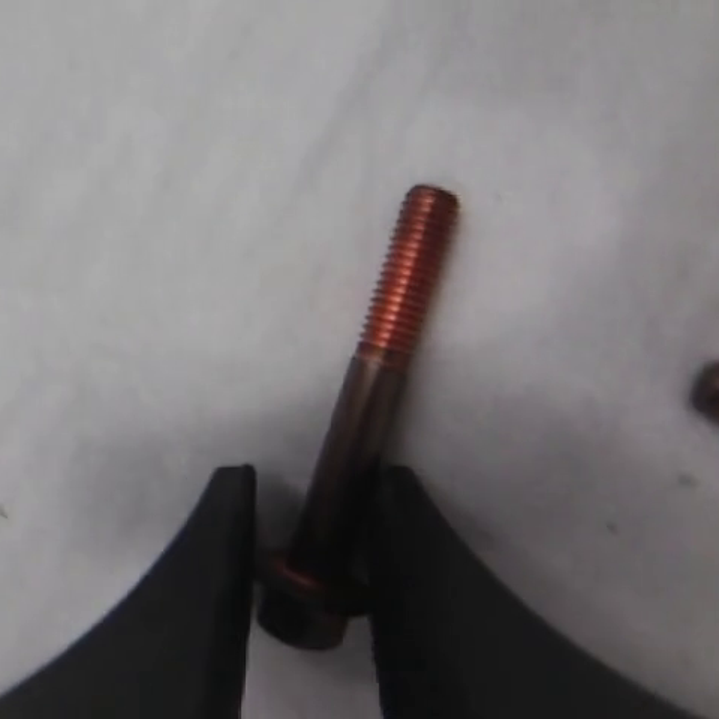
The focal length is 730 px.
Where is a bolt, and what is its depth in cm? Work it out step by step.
Pixel: (315, 592)
Edge pixels: (299, 646), (404, 198)
Apparent size = sqrt((404 - 299)**2 + (646 - 198)**2) = 460 px
True size ~ 7.0 cm
Depth = focal length * true size / apparent size = 730 * 7.0 / 460 = 11.1 cm
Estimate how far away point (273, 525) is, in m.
0.121
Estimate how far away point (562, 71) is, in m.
0.113
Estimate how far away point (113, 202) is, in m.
0.121
